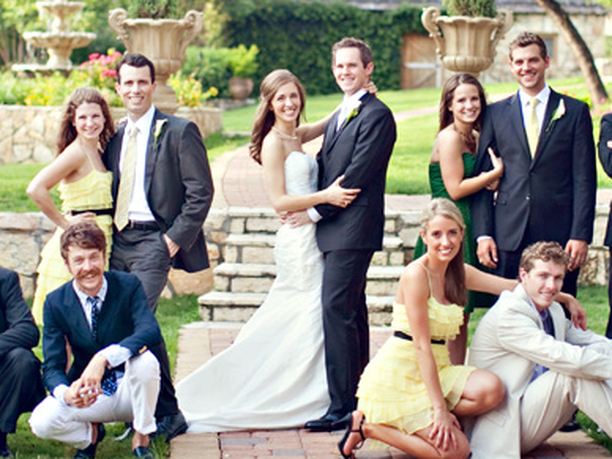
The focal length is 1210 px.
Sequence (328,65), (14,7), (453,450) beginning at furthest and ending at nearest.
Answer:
(328,65) → (14,7) → (453,450)

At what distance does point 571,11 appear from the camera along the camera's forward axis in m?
28.6

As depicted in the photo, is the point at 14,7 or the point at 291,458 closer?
the point at 291,458

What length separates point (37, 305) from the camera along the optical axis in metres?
5.64

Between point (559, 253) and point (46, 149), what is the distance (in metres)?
10.4

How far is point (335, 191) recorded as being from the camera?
5.26 metres

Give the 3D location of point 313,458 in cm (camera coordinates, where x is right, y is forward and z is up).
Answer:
(3, 493, -93)

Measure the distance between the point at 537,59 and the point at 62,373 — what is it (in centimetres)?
244

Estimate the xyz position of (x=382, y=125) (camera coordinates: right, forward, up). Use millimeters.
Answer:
(332, 5259, 453)

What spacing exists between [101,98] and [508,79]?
24422mm

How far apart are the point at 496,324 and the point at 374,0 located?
24373 millimetres

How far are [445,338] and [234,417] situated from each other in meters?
1.09

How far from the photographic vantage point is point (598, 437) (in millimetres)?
5311

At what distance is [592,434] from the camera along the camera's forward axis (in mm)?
5369

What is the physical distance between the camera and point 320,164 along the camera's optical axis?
18.1 feet

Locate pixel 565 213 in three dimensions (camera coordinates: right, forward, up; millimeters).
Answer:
(1155, 5400, 71)

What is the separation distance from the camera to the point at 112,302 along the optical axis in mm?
4975

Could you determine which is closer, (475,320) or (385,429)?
(385,429)

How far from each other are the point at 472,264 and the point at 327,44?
73.5 feet

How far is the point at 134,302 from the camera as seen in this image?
5.03m

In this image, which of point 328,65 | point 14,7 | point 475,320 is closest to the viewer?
point 475,320

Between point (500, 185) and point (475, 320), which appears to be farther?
point (475, 320)

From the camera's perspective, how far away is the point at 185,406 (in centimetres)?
555
